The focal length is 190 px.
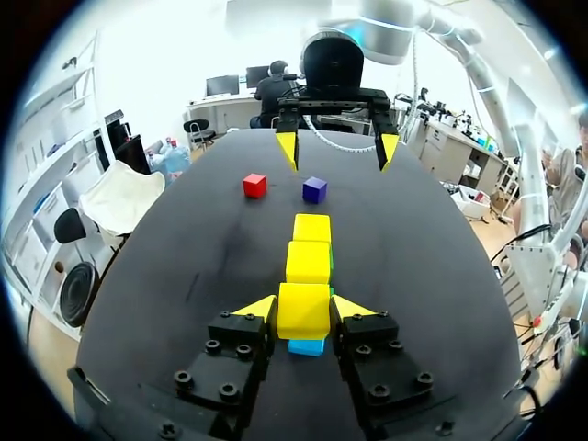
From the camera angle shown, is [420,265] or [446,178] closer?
[420,265]

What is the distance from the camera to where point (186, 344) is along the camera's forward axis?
151mm

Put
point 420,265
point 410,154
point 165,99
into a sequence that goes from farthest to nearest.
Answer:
point 165,99 → point 410,154 → point 420,265

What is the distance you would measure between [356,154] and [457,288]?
423 mm

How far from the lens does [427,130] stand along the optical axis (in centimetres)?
159.5

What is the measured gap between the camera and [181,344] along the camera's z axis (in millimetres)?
150

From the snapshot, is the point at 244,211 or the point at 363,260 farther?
the point at 244,211

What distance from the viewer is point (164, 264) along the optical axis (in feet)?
0.73

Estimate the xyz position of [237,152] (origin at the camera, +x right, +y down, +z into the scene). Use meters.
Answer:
(-0.183, -0.203, 0.492)

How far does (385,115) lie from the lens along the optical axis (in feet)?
0.60

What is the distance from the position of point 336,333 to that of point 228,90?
10.962 feet

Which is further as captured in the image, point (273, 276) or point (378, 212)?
point (378, 212)

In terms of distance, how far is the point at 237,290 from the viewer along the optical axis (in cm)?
20.7

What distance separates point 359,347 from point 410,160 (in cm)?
62.1

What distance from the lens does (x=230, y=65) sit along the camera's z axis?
208.4cm

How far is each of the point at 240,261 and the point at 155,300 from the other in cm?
13.2

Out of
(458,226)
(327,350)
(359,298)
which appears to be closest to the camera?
(327,350)

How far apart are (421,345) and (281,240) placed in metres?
0.23

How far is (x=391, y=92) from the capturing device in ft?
6.89

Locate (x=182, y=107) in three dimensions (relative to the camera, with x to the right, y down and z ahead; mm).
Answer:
(-1673, -1621, 1930)

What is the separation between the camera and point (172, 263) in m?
0.22

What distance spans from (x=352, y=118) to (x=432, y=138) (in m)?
1.18

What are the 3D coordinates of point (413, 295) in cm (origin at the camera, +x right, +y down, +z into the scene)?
(14.2, 9.0, 20.7)
